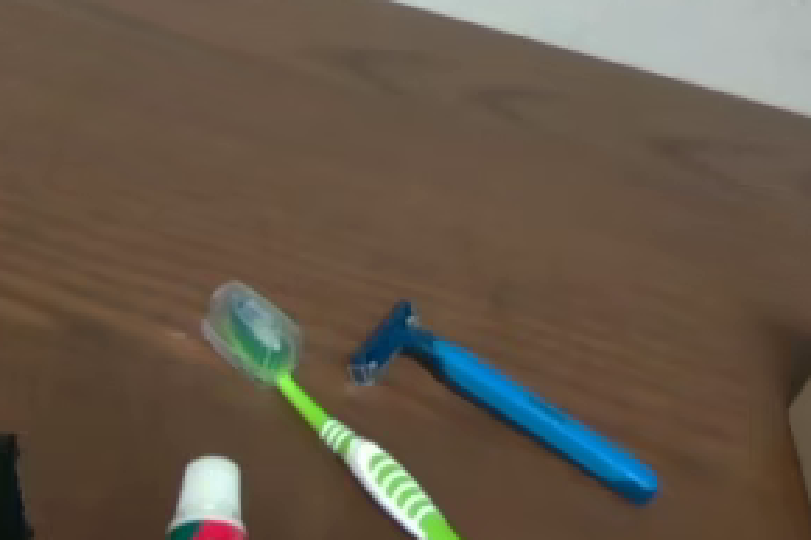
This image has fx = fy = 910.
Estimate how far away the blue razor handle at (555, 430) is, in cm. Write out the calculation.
Physical span ≈ 10.0 cm
Edges: (411, 338), (654, 493)
Apparent span = √((654 − 411)² + (493 − 338)²) = 288 px
Depth = focal length × physical span ÷ apparent span = 910 × 10.0 ÷ 288 = 31.6 cm
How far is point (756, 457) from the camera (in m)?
0.35
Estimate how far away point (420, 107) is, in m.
0.51
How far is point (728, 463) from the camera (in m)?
0.34
